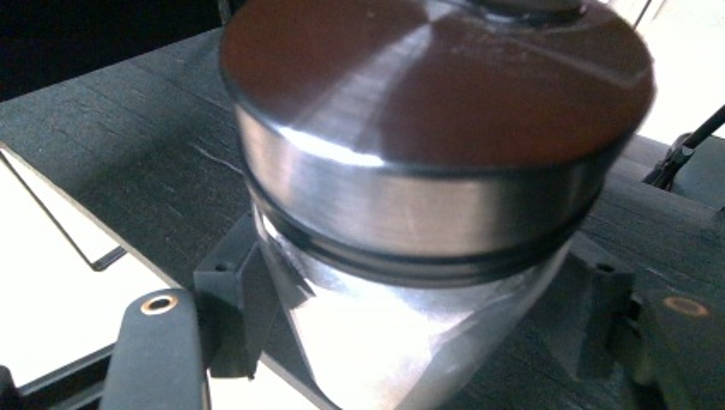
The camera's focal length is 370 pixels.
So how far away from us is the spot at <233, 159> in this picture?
The depth at the spot at <233, 159> is 234 millimeters.
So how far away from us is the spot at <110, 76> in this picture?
The depth at the spot at <110, 76> is 303 millimeters.
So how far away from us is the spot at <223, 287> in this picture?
The depth at the spot at <223, 287> is 70 millimeters.
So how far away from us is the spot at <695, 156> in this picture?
The depth at the spot at <695, 156> is 791 millimeters.
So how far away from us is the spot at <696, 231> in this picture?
The depth at the spot at <696, 231> is 222 millimeters.
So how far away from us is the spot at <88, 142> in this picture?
The depth at the spot at <88, 142> is 238 millimeters.
